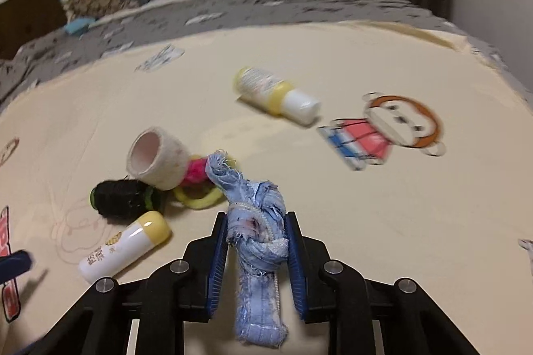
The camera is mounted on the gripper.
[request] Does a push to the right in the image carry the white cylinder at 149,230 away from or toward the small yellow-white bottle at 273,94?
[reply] toward
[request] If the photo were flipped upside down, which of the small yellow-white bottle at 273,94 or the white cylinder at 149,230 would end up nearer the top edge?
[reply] the white cylinder
